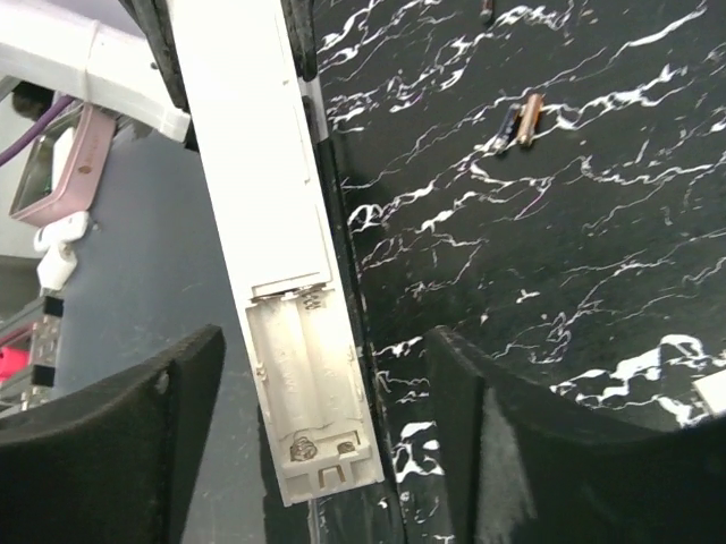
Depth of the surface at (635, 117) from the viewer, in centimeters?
approx. 35.8 centimeters

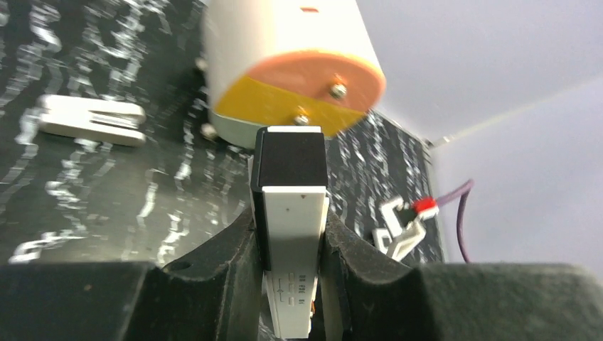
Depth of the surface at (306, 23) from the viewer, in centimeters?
approx. 33.7 centimeters

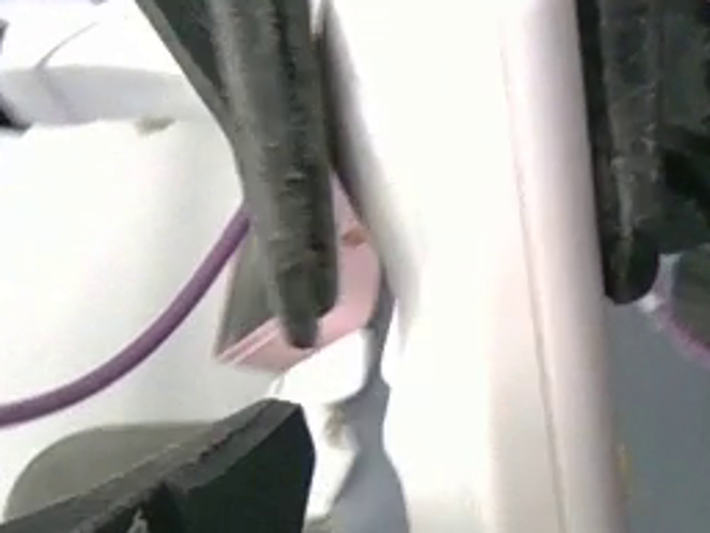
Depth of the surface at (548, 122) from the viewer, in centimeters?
approx. 9.6 centimeters

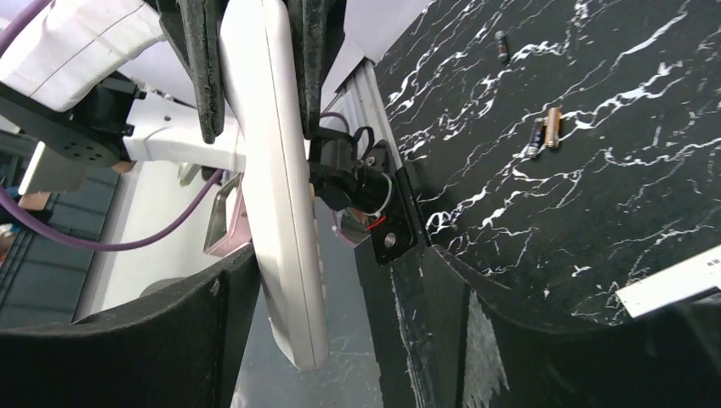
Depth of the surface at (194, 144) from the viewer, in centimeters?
approx. 39.4 centimeters

